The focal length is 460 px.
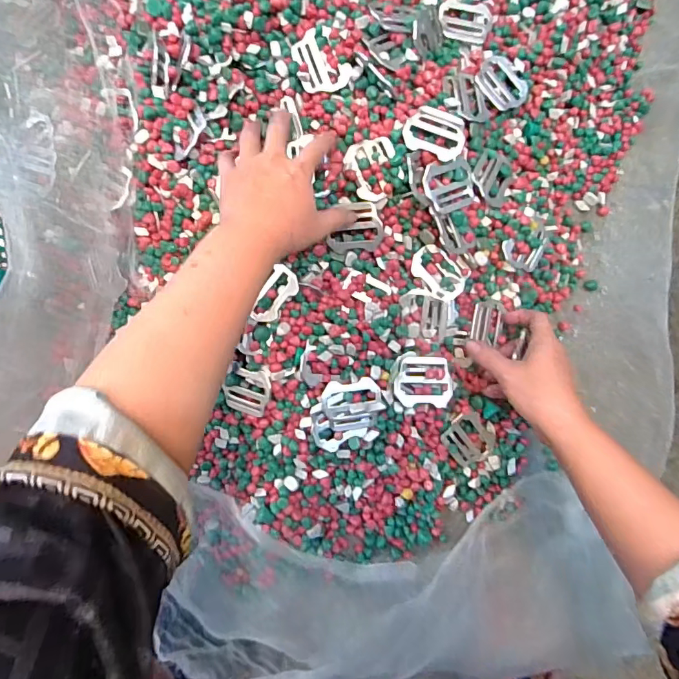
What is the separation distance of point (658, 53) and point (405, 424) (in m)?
0.504

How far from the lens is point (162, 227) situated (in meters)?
0.465

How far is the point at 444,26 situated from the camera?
45.8 centimetres

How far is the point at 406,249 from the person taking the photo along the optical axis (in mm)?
452

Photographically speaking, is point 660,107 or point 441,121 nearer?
point 441,121

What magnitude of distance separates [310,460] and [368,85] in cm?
37.3

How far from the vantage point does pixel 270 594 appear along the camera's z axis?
493mm

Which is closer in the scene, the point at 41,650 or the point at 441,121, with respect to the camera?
the point at 41,650

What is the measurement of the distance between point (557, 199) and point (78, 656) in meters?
0.535

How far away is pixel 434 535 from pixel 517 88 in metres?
0.478

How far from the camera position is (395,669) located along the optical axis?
415mm

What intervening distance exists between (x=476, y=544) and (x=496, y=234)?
299mm

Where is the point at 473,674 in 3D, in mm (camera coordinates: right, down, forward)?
(125, 306, 441)

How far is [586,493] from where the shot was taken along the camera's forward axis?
0.348 meters

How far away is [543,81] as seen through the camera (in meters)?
0.470

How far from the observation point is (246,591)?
19.66 inches

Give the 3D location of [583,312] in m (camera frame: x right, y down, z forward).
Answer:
(0.272, -0.032, 0.502)

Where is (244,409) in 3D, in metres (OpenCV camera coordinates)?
(-0.093, 0.068, 0.462)

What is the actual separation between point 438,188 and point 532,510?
0.336m

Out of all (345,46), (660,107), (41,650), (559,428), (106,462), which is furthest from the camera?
(660,107)

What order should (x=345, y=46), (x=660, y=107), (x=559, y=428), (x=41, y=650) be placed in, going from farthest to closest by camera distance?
(x=660, y=107), (x=345, y=46), (x=559, y=428), (x=41, y=650)

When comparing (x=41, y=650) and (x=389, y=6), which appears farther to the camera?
(x=389, y=6)

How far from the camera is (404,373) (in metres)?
0.453
